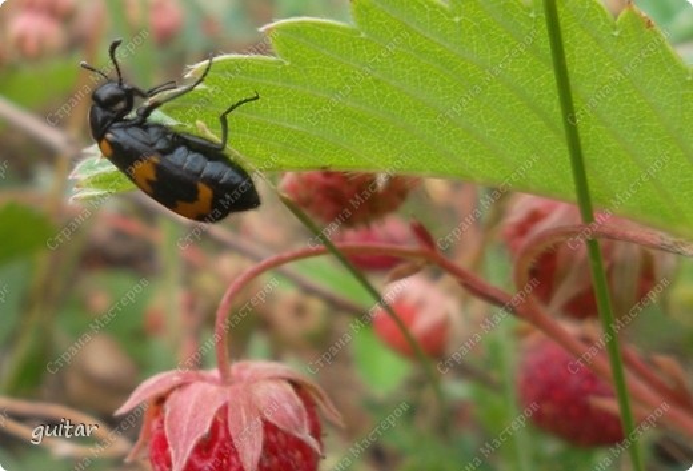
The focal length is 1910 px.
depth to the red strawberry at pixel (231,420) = 12.0 centimetres
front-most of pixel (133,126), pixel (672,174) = pixel (672,174)
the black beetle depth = 13.4 centimetres
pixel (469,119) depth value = 11.9 centimetres
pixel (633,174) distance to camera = 12.0 centimetres
